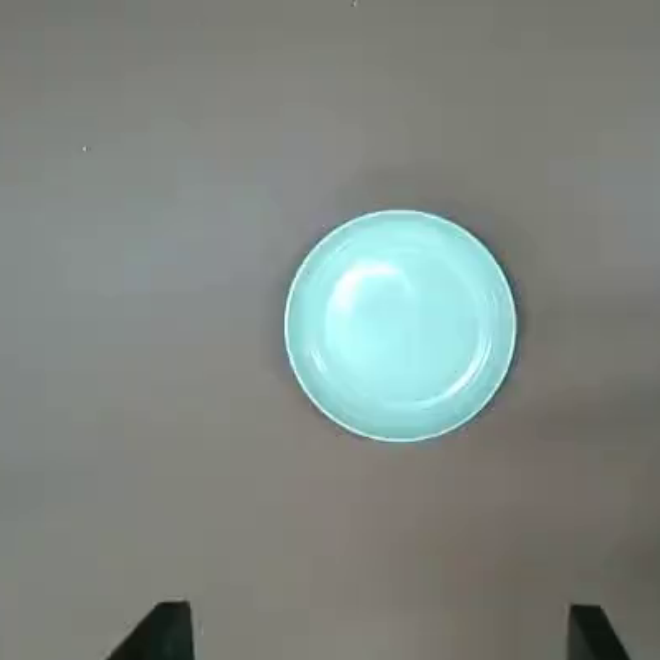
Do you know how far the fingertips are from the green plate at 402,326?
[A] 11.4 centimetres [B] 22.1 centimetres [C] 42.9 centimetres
[C]
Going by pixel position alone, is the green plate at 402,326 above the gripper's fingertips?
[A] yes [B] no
[A]
